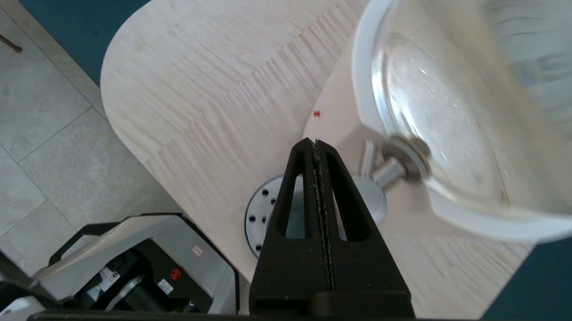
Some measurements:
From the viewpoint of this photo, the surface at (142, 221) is 885 mm away.
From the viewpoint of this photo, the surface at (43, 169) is 1116 mm away.
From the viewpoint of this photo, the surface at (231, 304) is 891 mm away.
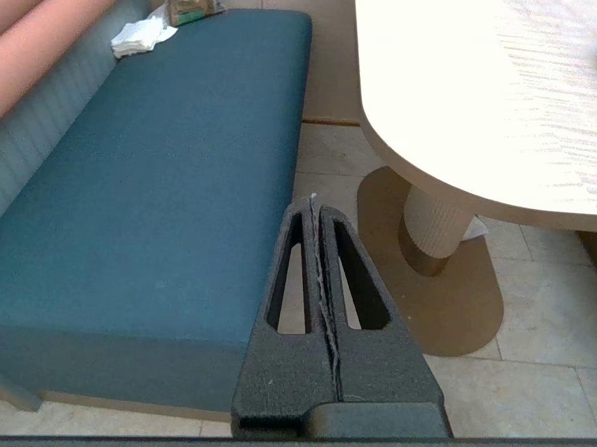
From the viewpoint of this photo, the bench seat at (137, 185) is 707 mm away.
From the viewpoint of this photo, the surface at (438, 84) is 453 mm away.
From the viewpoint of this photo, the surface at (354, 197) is 1342 mm away.
